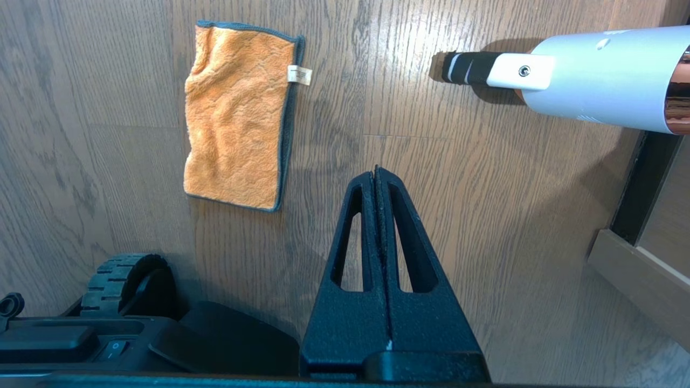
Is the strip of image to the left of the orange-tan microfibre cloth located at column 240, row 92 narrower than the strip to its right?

Yes

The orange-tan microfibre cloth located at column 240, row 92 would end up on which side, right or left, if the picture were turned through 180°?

Right

